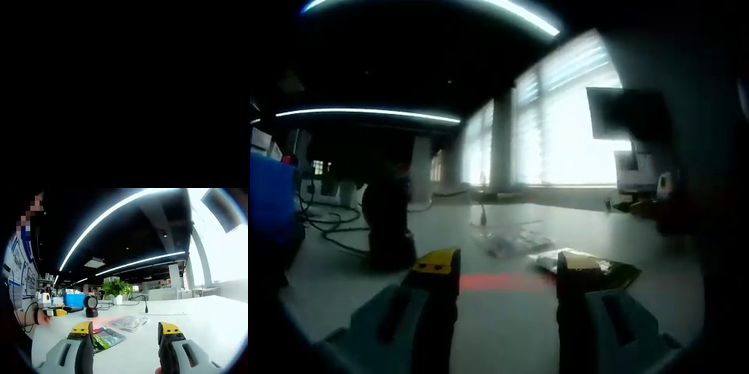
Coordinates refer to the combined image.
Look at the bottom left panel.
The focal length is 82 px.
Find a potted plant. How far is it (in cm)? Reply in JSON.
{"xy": [115, 289], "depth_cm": 92.3}
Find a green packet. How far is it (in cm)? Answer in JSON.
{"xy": [104, 338], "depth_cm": 19.9}
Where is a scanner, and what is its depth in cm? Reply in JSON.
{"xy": [91, 305], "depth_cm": 44.6}
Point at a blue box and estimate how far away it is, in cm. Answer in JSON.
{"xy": [74, 299], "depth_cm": 64.0}
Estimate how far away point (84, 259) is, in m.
3.75
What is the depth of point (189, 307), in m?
0.41
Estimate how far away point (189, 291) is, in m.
2.14
